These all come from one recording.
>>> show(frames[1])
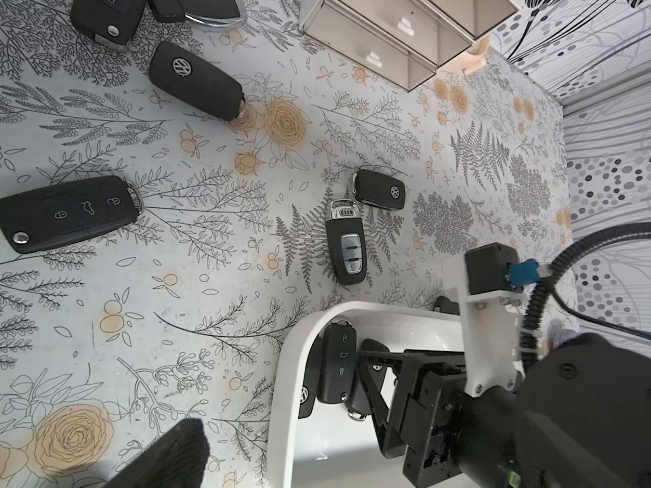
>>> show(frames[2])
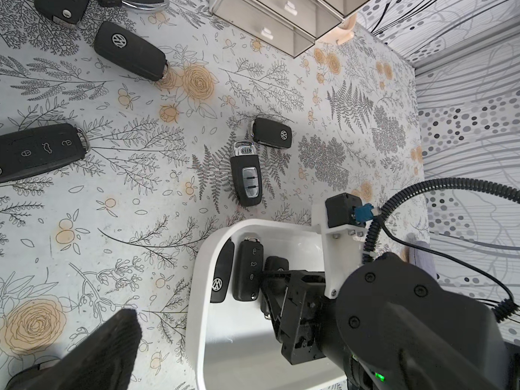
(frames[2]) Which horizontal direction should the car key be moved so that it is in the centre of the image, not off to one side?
Right
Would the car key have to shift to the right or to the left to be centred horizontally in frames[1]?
Right
